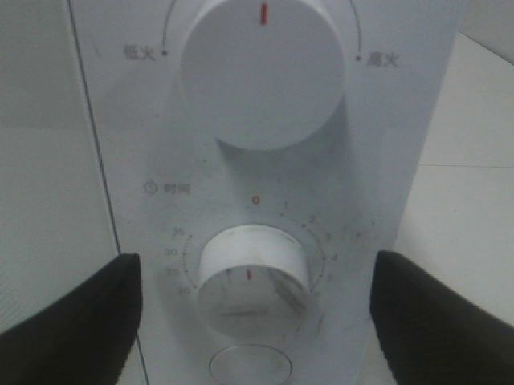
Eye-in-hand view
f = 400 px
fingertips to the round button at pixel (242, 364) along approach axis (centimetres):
3.1
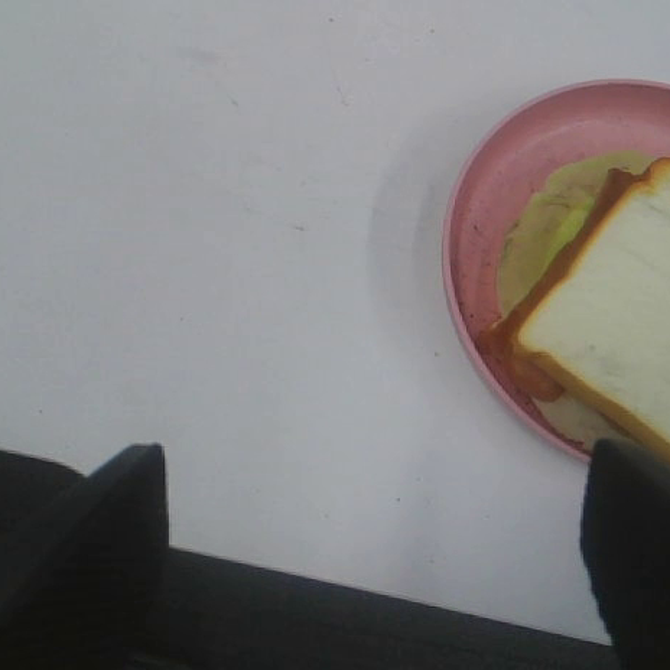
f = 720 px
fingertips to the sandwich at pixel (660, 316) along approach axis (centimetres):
19.8
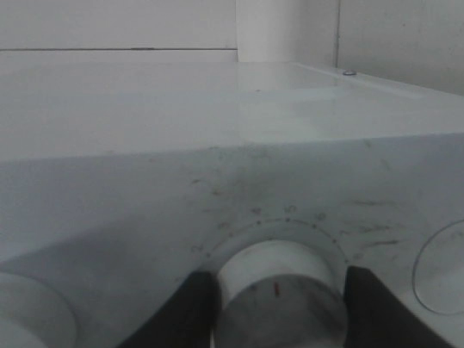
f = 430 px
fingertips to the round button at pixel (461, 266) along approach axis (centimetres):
2.0
